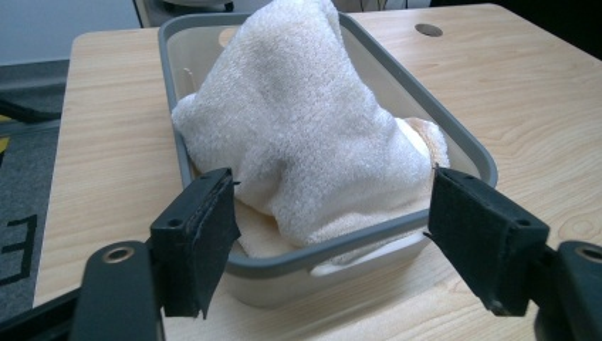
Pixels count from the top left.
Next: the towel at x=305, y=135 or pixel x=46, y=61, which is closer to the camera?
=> The towel at x=305, y=135
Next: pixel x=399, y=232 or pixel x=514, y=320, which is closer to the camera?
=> Pixel x=399, y=232
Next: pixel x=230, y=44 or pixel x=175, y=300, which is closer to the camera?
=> Pixel x=175, y=300
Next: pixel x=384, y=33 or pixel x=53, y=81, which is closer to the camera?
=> Pixel x=384, y=33
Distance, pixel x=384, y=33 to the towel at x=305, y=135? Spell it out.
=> Forty-four centimetres
